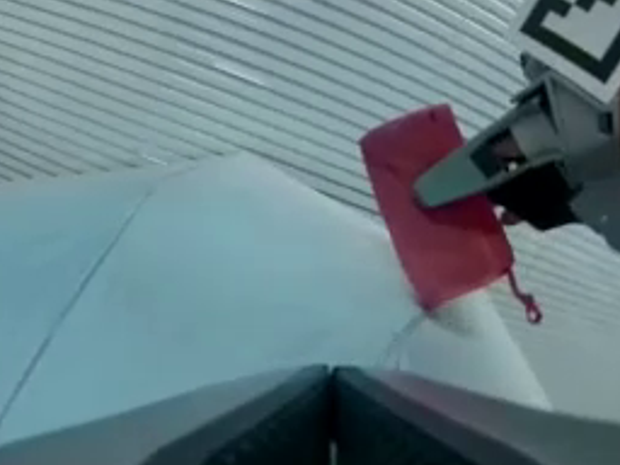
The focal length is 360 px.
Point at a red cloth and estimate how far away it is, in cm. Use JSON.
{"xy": [454, 248], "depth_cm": 24.5}
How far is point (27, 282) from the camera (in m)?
0.222
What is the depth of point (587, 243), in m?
0.613
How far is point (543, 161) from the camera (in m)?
0.190
